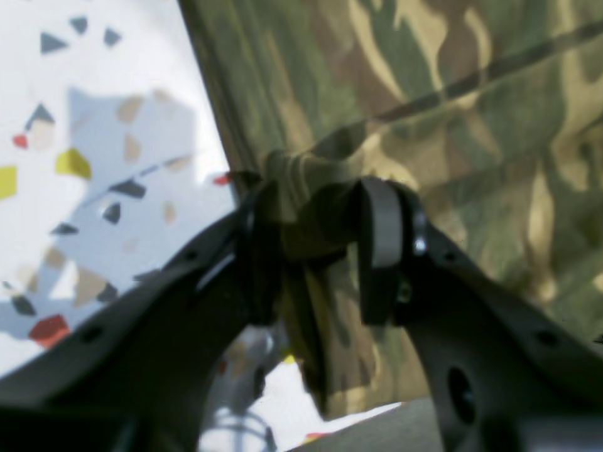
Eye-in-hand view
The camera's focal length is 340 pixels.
<question>Could you check if pixel (282, 26) is closer to the camera than 30 centimeters? Return JSON.</question>
<answer>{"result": true}</answer>
<question>Is the separation between pixel (343, 142) and the camera under 20 centimeters? Return JSON.</question>
<answer>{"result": true}</answer>
<question>Depth reading at pixel (14, 43), in centimeters? Return JSON.</question>
<answer>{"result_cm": 13.0}</answer>
<question>What distance separates pixel (205, 194) from the camera, in centimeters? Return JSON.</question>
<answer>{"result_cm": 13.7}</answer>
<question>Is the camera more than 30 centimeters away from pixel (385, 115)? Return JSON.</question>
<answer>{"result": false}</answer>
